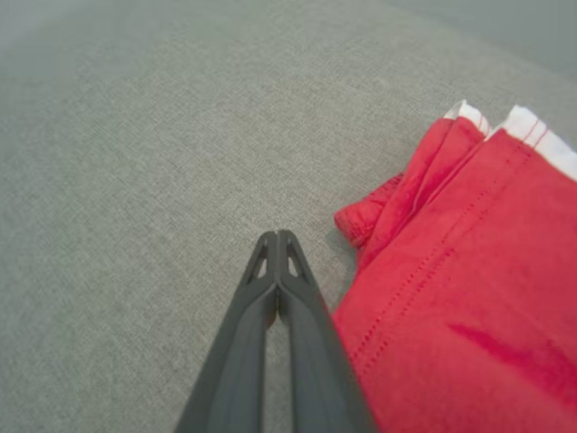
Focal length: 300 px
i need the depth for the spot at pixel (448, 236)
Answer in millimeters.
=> The depth is 120 millimeters.
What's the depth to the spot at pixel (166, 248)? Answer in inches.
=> 6.1 inches, roughly.
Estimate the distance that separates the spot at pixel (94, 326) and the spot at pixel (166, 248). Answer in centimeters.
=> Close to 5.2 centimeters.
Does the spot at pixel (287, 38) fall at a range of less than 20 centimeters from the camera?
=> Nope.
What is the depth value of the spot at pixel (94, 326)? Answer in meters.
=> The spot at pixel (94, 326) sits about 0.140 meters away.
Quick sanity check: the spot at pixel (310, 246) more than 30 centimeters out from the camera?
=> Nope.
